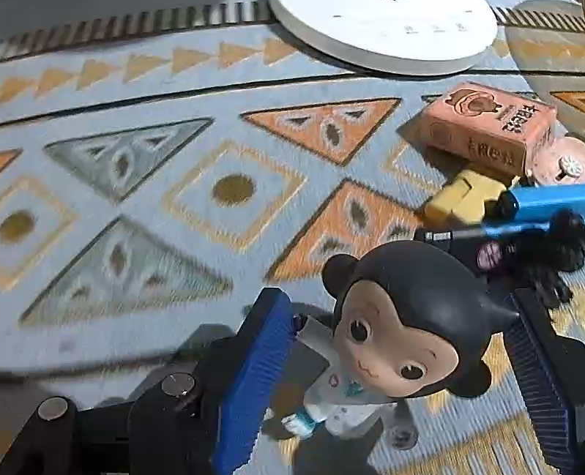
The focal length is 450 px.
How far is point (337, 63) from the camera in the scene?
9.38 inches

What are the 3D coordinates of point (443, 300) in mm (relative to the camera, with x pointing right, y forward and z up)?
(33, 95, -14)

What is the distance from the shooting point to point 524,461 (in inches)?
5.21

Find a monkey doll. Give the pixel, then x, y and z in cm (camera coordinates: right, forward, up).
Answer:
(410,337), at (2.5, 9.6, -2.3)

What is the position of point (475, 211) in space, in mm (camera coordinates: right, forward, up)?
(75, 175, 10)

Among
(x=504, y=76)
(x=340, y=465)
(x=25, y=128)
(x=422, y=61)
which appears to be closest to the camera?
(x=340, y=465)

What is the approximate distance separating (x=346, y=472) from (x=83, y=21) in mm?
282

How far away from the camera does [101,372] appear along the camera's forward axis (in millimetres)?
143

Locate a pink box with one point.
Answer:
(490,129)

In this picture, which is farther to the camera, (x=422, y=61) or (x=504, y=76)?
(x=504, y=76)

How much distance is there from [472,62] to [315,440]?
22.2cm

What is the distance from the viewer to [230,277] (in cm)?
16.7

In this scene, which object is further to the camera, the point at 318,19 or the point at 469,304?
the point at 318,19

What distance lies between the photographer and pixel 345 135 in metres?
0.209

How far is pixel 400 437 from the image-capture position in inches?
5.43

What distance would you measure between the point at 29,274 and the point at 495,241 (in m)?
0.185

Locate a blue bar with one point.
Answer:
(567, 200)

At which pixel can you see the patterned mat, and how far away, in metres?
(106, 162), 0.190 metres

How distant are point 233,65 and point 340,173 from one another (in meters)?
0.090

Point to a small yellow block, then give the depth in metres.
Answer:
(465,200), 0.178 metres

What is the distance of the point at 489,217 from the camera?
0.567ft

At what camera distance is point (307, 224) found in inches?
7.13
